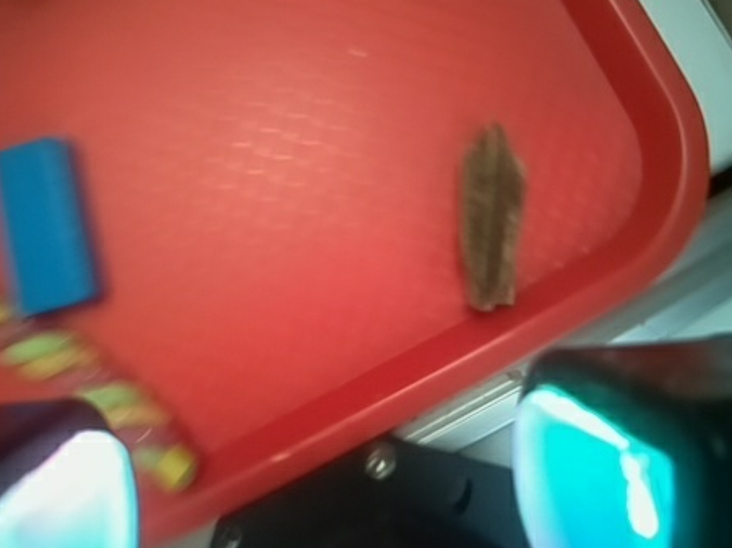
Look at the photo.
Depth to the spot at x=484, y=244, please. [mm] 187 mm
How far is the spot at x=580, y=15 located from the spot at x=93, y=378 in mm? 232 mm
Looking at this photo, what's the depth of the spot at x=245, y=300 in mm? 200 mm
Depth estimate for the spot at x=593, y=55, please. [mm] 207 mm
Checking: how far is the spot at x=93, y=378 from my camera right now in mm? 191 mm
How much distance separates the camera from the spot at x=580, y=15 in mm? 205 mm
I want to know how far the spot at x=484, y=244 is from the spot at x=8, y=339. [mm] 179 mm
